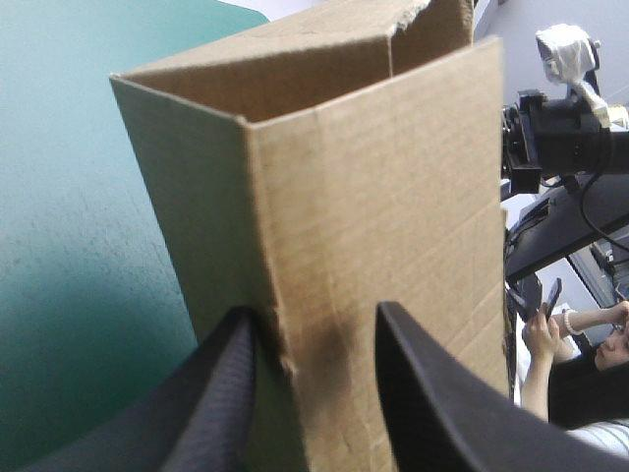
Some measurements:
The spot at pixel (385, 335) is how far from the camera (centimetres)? Its depth is about 10 cm.
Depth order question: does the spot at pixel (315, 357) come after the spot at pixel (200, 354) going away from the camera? yes
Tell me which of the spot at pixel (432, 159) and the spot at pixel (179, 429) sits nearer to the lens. The spot at pixel (179, 429) is the nearer one.
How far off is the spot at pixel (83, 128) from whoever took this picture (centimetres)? Depth: 45 cm.
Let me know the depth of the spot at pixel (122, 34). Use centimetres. Its depth is about 56 cm.
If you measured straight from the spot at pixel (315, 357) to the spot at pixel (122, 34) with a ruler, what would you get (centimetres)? It comes to 54 cm.
